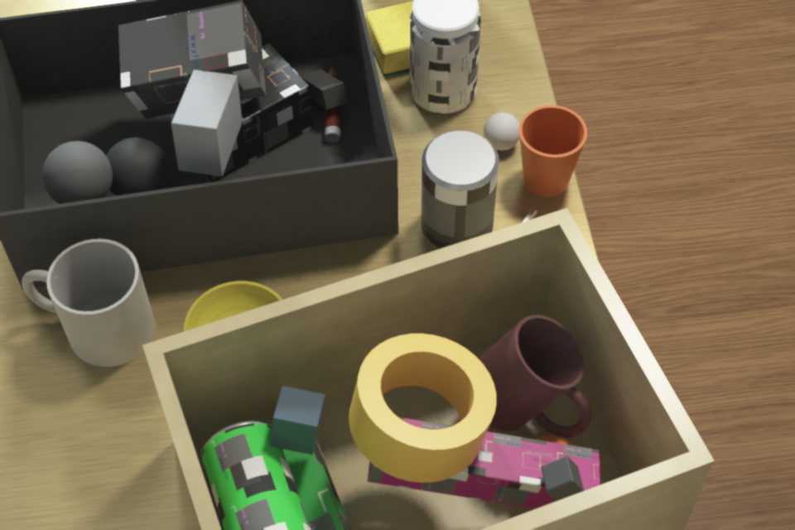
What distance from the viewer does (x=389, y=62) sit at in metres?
1.422

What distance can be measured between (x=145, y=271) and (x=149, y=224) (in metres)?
0.076

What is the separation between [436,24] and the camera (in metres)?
1.307

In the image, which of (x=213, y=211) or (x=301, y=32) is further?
(x=301, y=32)

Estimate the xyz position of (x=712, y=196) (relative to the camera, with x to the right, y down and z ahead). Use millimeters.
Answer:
(565, -122, 2313)

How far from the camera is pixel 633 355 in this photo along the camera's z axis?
104.1 cm

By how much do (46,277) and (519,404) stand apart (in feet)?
1.482

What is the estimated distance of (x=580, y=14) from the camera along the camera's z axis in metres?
2.577

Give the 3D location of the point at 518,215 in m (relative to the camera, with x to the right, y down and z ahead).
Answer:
(0.125, -0.051, 1.331)

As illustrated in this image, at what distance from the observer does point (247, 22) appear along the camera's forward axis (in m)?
1.280

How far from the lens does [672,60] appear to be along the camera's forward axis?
2503 mm

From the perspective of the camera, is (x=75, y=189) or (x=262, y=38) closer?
(x=75, y=189)

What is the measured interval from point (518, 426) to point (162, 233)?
393 mm

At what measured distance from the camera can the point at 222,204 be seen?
1228 mm

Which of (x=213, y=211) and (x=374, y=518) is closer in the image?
(x=374, y=518)

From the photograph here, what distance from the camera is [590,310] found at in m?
1.105

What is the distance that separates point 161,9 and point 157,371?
1.583 feet
